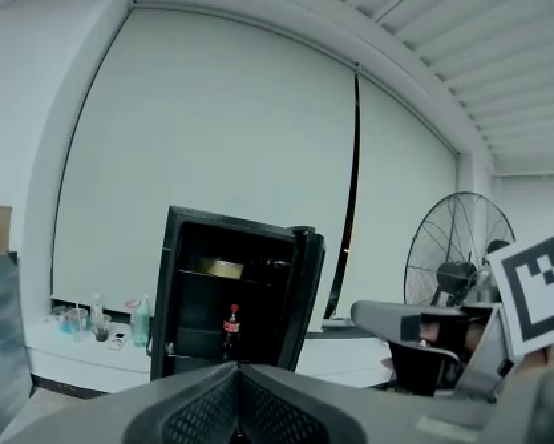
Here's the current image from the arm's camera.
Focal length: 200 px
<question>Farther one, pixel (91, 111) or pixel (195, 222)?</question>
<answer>It's pixel (91, 111).</answer>
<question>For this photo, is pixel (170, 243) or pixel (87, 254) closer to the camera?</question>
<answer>Closer: pixel (170, 243)</answer>
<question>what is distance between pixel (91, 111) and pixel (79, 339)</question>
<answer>About 1263 mm apart.</answer>
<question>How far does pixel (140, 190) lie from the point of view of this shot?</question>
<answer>About 896 mm from the camera.</answer>
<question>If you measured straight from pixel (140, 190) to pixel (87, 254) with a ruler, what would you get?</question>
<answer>Approximately 451 mm.</answer>
